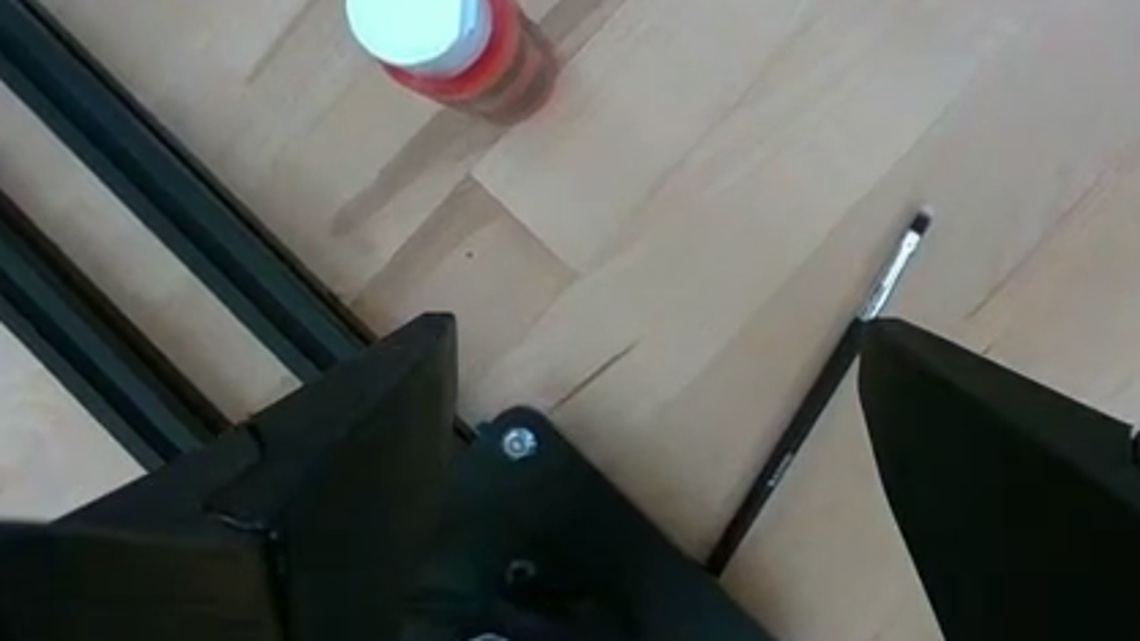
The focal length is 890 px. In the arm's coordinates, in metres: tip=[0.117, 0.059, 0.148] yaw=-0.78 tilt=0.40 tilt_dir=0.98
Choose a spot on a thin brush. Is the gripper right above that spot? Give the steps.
Thin brush: pixel (814, 402)
Going straight down, the gripper lands at: (653, 285)
Offset right in the image: about 0.049 m
Offset up in the image: about -0.035 m
Image right, in the arm's axes = (cos(yaw), sin(yaw)) = (cos(-0.78), sin(-0.78)) = (0.711, -0.703)
Image up, in the arm's axes = (-sin(yaw), cos(yaw)) = (0.703, 0.711)
Move = offset right * image right + offset up * image up = 0.049 * (0.711, -0.703) + (-0.035) * (0.703, 0.711) = (0.010, -0.059) m
New position = tip + move = (0.117, 0.059) + (0.010, -0.059) = (0.127, 0.000) m
Length of the move = sqrt(0.010^2 + (-0.059)^2) = 0.060 m
Lined up (within 0.02 m)? 0.060 >= 0.02, so no
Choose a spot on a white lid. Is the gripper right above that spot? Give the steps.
White lid: pixel (424, 12)
Going straight down, the gripper lands at: (653, 285)
Offset right in the image: about -0.046 m
Offset up in the image: about 0.061 m
Image right, in the arm's axes = (cos(yaw), sin(yaw)) = (cos(-0.78), sin(-0.78)) = (0.711, -0.703)
Image up, in the arm's axes = (-sin(yaw), cos(yaw)) = (0.703, 0.711)
Move = offset right * image right + offset up * image up = -0.046 * (0.711, -0.703) + 0.061 * (0.703, 0.711) = (0.010, 0.076) m
New position = tip + move = (0.117, 0.059) + (0.010, 0.076) = (0.127, 0.135) m
Length of the move = sqrt(0.010^2 + 0.076^2) = 0.077 m
Lined up (within 0.02 m)? 0.077 >= 0.02, so no
